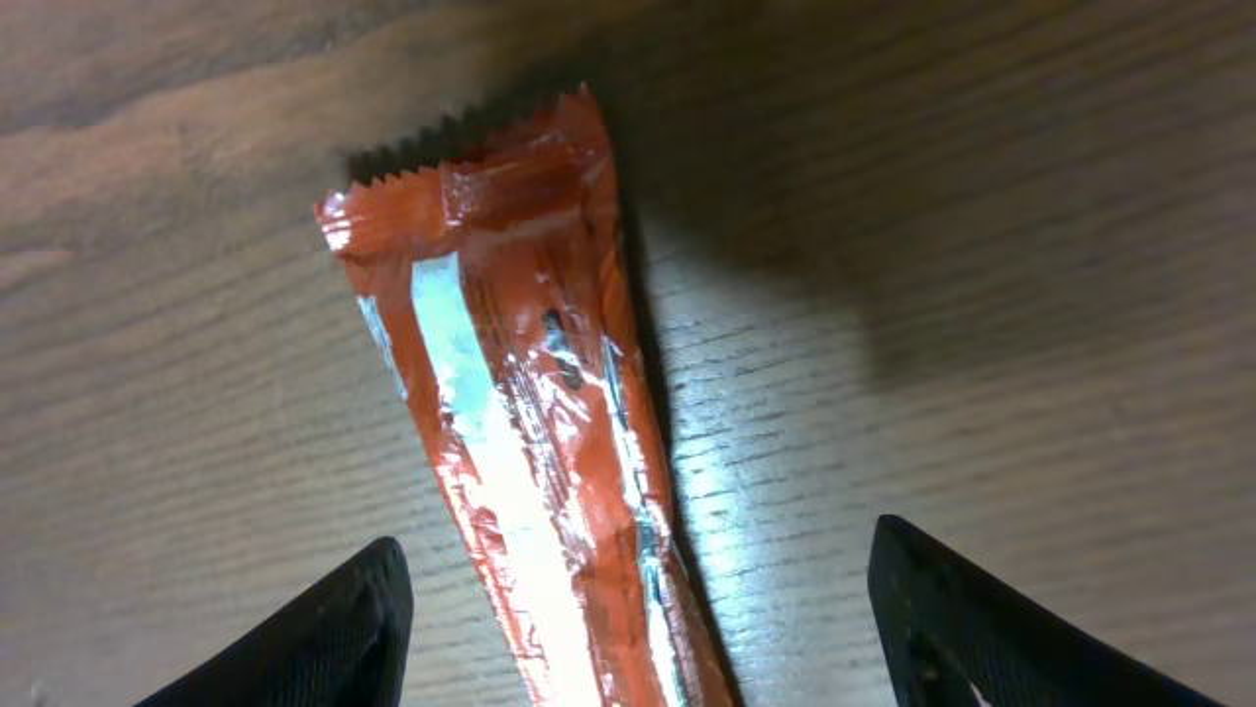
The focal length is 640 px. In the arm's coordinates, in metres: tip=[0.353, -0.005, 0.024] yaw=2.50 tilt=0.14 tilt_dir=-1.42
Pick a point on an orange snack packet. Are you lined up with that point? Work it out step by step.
Orange snack packet: pixel (473, 242)
Spot straight below the gripper: (634, 502)
Offset right in the picture: about -0.027 m
Offset up in the picture: about 0.047 m
Picture right, in the arm's axes = (cos(yaw), sin(yaw)) = (cos(2.50), sin(2.50)) = (-0.801, 0.598)
Picture up, in the arm's axes = (-sin(yaw), cos(yaw)) = (-0.598, -0.801)
Move = offset right * picture right + offset up * picture up = -0.027 * (-0.801, 0.598) + 0.047 * (-0.598, -0.801) = (-0.006, -0.054) m
Target = tip + move = (0.353, -0.005) + (-0.006, -0.054) = (0.347, -0.059) m
Distance to move = sqrt((-0.006)^2 + (-0.054)^2) = 0.054 m
Lined up (within 0.02 m)? 0.054 >= 0.02, so no
